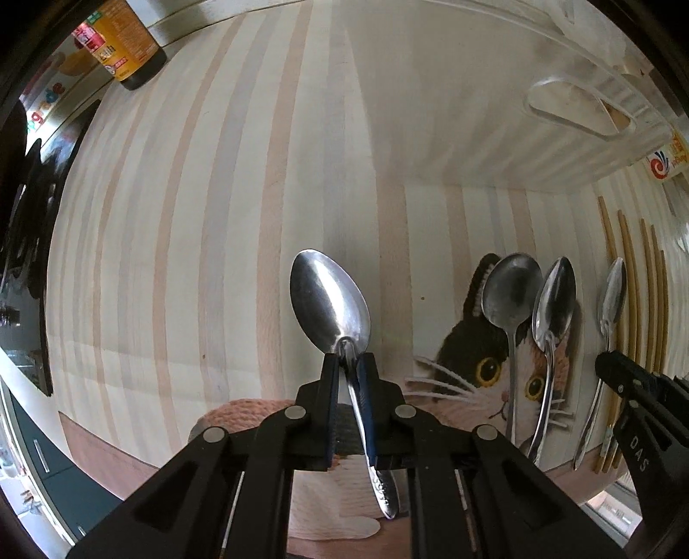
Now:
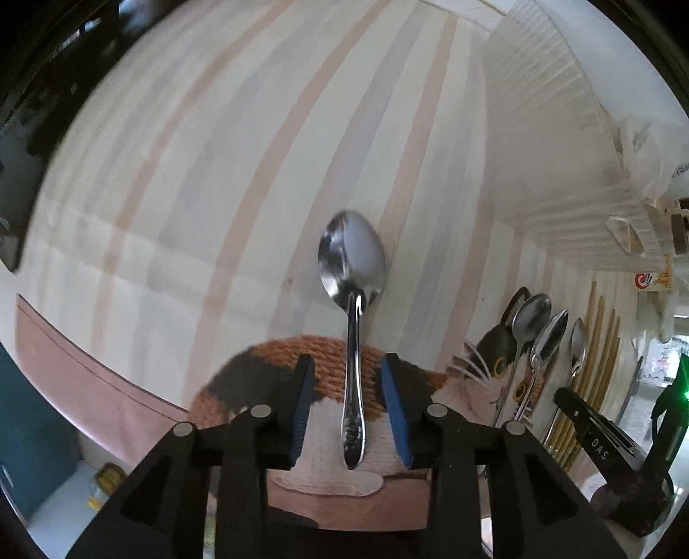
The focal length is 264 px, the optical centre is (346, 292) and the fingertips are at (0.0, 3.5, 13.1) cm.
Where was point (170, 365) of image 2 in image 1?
[160, 447]
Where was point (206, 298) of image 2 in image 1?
[159, 388]
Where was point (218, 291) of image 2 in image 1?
[164, 380]
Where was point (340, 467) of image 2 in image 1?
[323, 515]
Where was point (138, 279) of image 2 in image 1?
[118, 384]
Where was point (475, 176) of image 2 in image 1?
[359, 146]
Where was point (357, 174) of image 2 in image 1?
[224, 229]
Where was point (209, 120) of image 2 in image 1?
[117, 240]
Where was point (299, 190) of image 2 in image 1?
[185, 272]
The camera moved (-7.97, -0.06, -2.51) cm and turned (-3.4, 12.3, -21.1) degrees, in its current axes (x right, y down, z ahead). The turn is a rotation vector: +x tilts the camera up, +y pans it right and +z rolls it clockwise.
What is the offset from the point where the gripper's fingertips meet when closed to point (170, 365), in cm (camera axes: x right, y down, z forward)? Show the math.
Same point in image 1: (160, 447)
Lens distortion: too large to triangulate
Depth ≈ 11.8 cm
Right of the camera ≈ -9.7 cm
Down from the camera ≈ 4.1 cm
From the fingertips = (right, down, depth) − fingertips = (-9.7, 4.1, 11.8) − (0.0, 3.5, 13.1) = (-9.7, 0.6, -1.3) cm
Between the fingers? no
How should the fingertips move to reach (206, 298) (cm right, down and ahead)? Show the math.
Same point in image 1: (159, 388)
Lens distortion: too large to triangulate
Depth ≈ 12.3 cm
Right of the camera ≈ -7.3 cm
Down from the camera ≈ 0.3 cm
From the fingertips = (right, down, depth) − fingertips = (-7.3, 0.3, 12.3) − (0.0, 3.5, 13.1) = (-7.3, -3.2, -0.8) cm
Between the fingers? no
